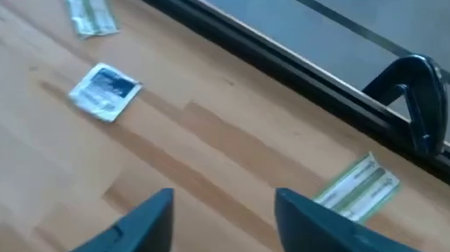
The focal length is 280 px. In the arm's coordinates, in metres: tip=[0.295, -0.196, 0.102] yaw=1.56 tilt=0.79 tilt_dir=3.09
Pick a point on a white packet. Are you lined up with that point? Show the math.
White packet: at (105, 89)
Going straight down, the gripper lands at: (208, 238)
Gap right in the image: about -0.093 m
Gap up in the image: about 0.127 m
Image right, in the arm's axes = (cos(yaw), sin(yaw)) = (cos(1.56), sin(1.56)) = (0.011, 1.000)
Image up, in the arm's axes = (-sin(yaw), cos(yaw)) = (-1.000, 0.011)
Move = gap right * image right + gap up * image up = -0.093 * (0.011, 1.000) + 0.127 * (-1.000, 0.011) = (-0.128, -0.092) m
New position = tip + move = (0.295, -0.196) + (-0.128, -0.092) = (0.167, -0.288) m
Distance to move = sqrt((-0.128)^2 + (-0.092)^2) = 0.158 m
Lined up (within 0.02 m)? 0.158 >= 0.02, so no
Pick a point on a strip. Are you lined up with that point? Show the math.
Strip: at (356, 183)
Going straight down, the gripper lands at: (208, 238)
Gap right in the image: about 0.131 m
Gap up in the image: about 0.047 m
Image right, in the arm's axes = (cos(yaw), sin(yaw)) = (cos(1.56), sin(1.56)) = (0.011, 1.000)
Image up, in the arm's axes = (-sin(yaw), cos(yaw)) = (-1.000, 0.011)
Move = gap right * image right + gap up * image up = 0.131 * (0.011, 1.000) + 0.047 * (-1.000, 0.011) = (-0.046, 0.132) m
New position = tip + move = (0.295, -0.196) + (-0.046, 0.132) = (0.249, -0.064) m
Distance to move = sqrt((-0.046)^2 + 0.132^2) = 0.140 m
Lined up (within 0.02 m)? 0.140 >= 0.02, so no
